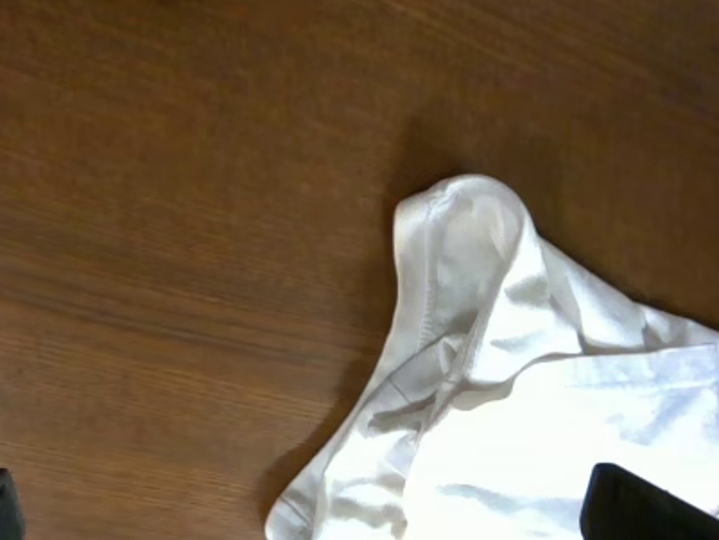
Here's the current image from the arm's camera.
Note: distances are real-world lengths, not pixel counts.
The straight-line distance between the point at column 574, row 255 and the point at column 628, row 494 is 23.4 cm.
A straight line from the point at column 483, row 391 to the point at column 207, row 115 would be 17.6 cm long.
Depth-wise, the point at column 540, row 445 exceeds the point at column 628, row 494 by 19.7 cm.
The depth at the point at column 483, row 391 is 27.6 cm.
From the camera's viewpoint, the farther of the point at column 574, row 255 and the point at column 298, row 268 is the point at column 574, row 255.
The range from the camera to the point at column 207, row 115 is 24.5 cm.
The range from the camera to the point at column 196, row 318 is 25.3 cm.
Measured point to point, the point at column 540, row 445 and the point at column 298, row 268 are 14.4 cm apart.
